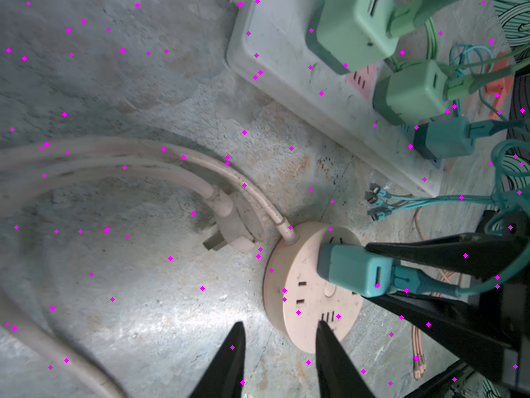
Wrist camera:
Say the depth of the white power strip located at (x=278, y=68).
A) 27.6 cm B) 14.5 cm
B) 14.5 cm
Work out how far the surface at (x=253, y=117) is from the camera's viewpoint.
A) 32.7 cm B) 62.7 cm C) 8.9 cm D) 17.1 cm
D) 17.1 cm
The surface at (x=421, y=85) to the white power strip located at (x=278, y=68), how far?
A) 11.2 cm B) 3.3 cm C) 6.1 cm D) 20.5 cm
A) 11.2 cm
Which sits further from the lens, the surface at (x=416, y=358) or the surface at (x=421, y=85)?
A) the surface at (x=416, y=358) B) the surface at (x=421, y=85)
A) the surface at (x=416, y=358)
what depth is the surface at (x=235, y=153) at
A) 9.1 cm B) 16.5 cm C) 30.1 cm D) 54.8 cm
B) 16.5 cm
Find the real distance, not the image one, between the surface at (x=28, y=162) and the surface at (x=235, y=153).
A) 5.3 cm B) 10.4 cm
B) 10.4 cm
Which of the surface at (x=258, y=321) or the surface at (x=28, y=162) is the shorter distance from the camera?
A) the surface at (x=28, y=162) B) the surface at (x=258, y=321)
A) the surface at (x=28, y=162)
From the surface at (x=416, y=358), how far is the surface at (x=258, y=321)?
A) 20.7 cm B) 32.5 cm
B) 32.5 cm
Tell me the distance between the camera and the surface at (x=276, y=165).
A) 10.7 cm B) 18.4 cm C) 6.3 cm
B) 18.4 cm
